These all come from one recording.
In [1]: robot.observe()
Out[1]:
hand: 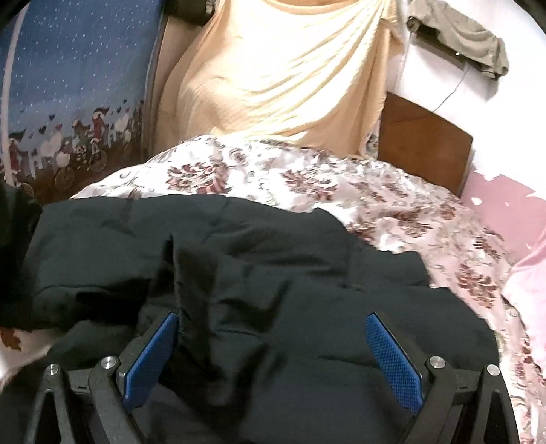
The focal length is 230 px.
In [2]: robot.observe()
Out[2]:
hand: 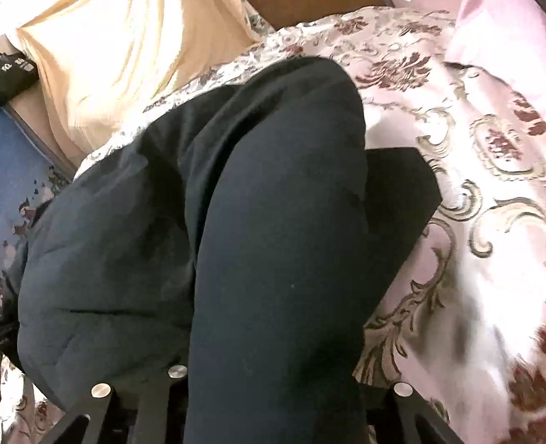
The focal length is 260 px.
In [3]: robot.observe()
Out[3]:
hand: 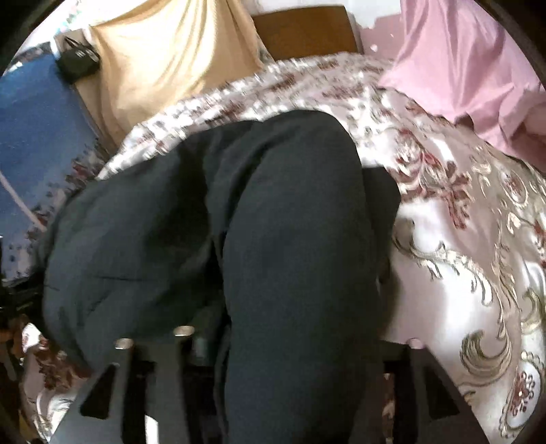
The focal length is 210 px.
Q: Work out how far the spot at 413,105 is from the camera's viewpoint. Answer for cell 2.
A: Relative to the camera, the spot at 413,105 sits at a depth of 26.9cm.
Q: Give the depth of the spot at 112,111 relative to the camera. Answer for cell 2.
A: In camera coordinates, the spot at 112,111 has a depth of 90.4cm.
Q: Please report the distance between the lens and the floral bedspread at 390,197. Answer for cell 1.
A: The scene depth at the floral bedspread at 390,197 is 82.2cm.
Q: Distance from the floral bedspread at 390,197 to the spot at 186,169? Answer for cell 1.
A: distance from the spot at 186,169 to the floral bedspread at 390,197 is roughly 73.1cm
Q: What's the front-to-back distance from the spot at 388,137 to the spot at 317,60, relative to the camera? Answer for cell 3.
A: The front-to-back separation from the spot at 388,137 back to the spot at 317,60 is 69.2cm.
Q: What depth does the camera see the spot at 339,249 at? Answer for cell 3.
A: From where the picture was taken, the spot at 339,249 is about 8.0cm away.
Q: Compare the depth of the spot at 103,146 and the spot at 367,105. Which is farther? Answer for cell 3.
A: Between the spot at 367,105 and the spot at 103,146, the one that lies farther from the camera is the spot at 103,146.
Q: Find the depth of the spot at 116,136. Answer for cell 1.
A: The scene depth at the spot at 116,136 is 76.7cm.
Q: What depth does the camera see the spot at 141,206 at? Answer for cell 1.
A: The z-distance from the camera to the spot at 141,206 is 26.2cm.
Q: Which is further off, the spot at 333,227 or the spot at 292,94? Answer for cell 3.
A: For the spot at 333,227 versus the spot at 292,94, the deeper object is the spot at 292,94.
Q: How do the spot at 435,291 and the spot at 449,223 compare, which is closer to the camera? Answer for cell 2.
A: From the camera's viewpoint, the closer of the spot at 435,291 and the spot at 449,223 is the spot at 435,291.
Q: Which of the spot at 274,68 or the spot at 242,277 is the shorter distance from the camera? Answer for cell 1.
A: From the camera's viewpoint, the closer of the spot at 274,68 and the spot at 242,277 is the spot at 242,277.
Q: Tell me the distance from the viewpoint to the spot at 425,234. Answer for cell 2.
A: Along the camera's viewing axis, the spot at 425,234 is 17.3cm out.
